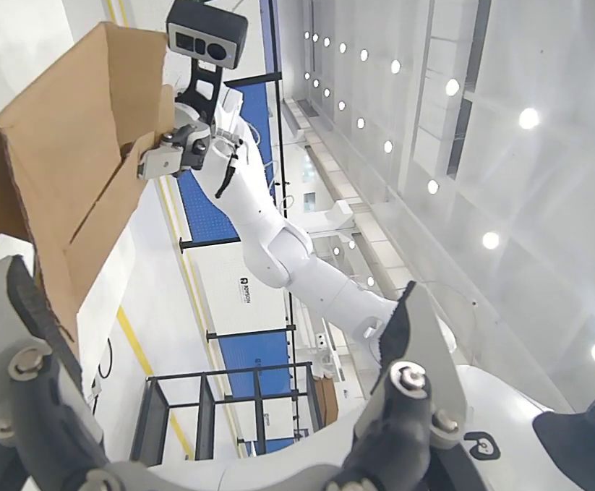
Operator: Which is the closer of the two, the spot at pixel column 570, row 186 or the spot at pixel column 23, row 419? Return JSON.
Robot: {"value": "spot at pixel column 23, row 419"}
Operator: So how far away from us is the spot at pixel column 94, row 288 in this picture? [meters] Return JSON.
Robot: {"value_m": 0.49}
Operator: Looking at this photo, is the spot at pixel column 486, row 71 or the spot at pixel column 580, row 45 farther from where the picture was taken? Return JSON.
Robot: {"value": "spot at pixel column 486, row 71"}
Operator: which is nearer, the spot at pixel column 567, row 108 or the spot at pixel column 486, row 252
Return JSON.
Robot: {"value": "spot at pixel column 567, row 108"}
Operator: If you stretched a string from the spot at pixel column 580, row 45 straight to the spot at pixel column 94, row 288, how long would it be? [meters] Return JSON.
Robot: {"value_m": 4.58}
